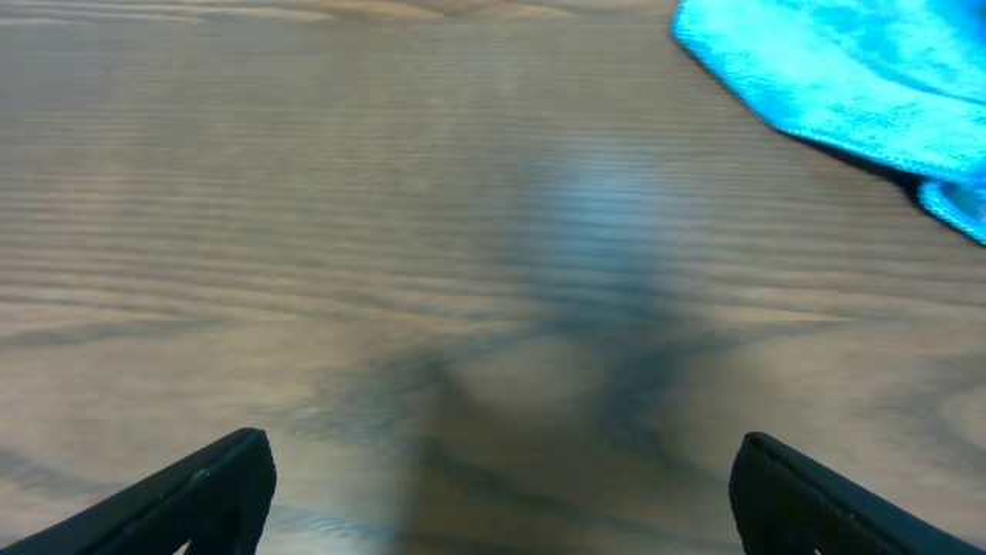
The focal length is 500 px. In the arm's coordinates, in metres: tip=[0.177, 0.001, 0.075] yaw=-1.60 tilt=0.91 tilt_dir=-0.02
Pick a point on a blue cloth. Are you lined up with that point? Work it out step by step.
Blue cloth: at (857, 71)
Going straight down, the gripper lands at: (497, 485)
Error right in the image ≈ 0.179 m
Error up in the image ≈ 0.190 m
Image right, in the arm's axes = (cos(yaw), sin(yaw)) = (cos(-1.60), sin(-1.60)) = (-0.029, -1.000)
Image up, in the arm's axes = (-sin(yaw), cos(yaw)) = (1.000, -0.029)
Move = error right × image right + error up × image up = 0.179 × (-0.029, -1.000) + 0.190 × (1.000, -0.029) = (0.185, -0.185) m
Target = tip + move = (0.177, 0.001) + (0.185, -0.185) = (0.362, -0.184) m
Length of the move = √(0.185² + (-0.185)²) = 0.262 m
Lined up (within 0.02 m)? 0.262 ≥ 0.02, so no
